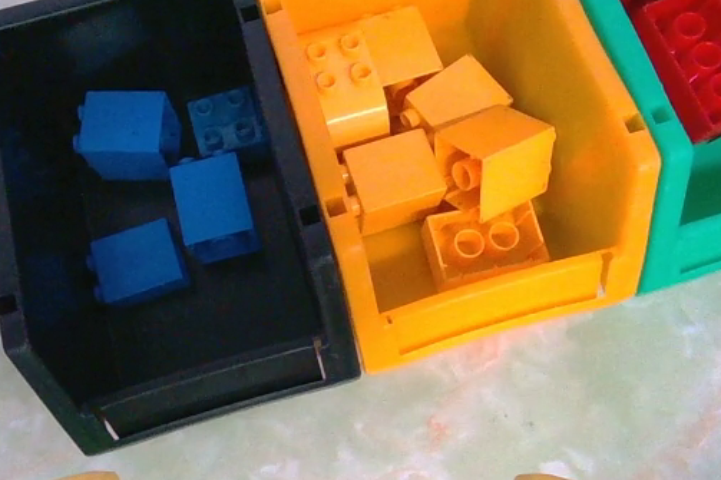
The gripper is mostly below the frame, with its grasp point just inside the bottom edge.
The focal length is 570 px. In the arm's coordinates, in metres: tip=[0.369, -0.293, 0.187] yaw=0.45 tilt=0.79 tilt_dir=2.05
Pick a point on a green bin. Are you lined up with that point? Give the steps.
Green bin: pixel (710, 241)
Spot straight below the gripper: (325, 455)
Gap right in the image ≈ 0.158 m
Gap up in the image ≈ 0.088 m
Image right, in the arm's axes = (cos(yaw), sin(yaw)) = (cos(0.45), sin(0.45)) = (0.900, 0.435)
Image up, in the arm's axes = (-sin(yaw), cos(yaw)) = (-0.435, 0.900)
Move = gap right × image right + gap up × image up = 0.158 × (0.900, 0.435) + 0.088 × (-0.435, 0.900) = (0.104, 0.148) m
Goal = tip + move = (0.369, -0.293) + (0.104, 0.148) = (0.473, -0.145) m
Length of the move = √(0.104² + 0.148²) = 0.181 m
Lined up (within 0.02 m)? 0.181 ≥ 0.02, so no
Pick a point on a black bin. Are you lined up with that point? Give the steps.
Black bin: pixel (215, 396)
Spot straight below the gripper: (325, 455)
Gap right in the image ≈ -0.045 m
Gap up in the image ≈ 0.023 m
Image right, in the arm's axes = (cos(yaw), sin(yaw)) = (cos(0.45), sin(0.45)) = (0.900, 0.435)
Image up, in the arm's axes = (-sin(yaw), cos(yaw)) = (-0.435, 0.900)
Move = gap right × image right + gap up × image up = -0.045 × (0.900, 0.435) + 0.023 × (-0.435, 0.900) = (-0.051, 0.001) m
Goal = tip + move = (0.369, -0.293) + (-0.051, 0.001) = (0.318, -0.292) m
Length of the move = √((-0.051)² + 0.001²) = 0.051 m
Lined up (within 0.02 m)? 0.051 ≥ 0.02, so no
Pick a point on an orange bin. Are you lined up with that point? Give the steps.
Orange bin: pixel (495, 313)
Spot straight below the gripper: (325, 455)
Gap right in the image ≈ 0.069 m
Gap up in the image ≈ 0.059 m
Image right, in the arm's axes = (cos(yaw), sin(yaw)) = (cos(0.45), sin(0.45)) = (0.900, 0.435)
Image up, in the arm's axes = (-sin(yaw), cos(yaw)) = (-0.435, 0.900)
Move = gap right × image right + gap up × image up = 0.069 × (0.900, 0.435) + 0.059 × (-0.435, 0.900) = (0.036, 0.083) m
Goal = tip + move = (0.369, -0.293) + (0.036, 0.083) = (0.405, -0.210) m
Length of the move = √(0.036² + 0.083²) = 0.090 m
Lined up (within 0.02 m)? 0.090 ≥ 0.02, so no
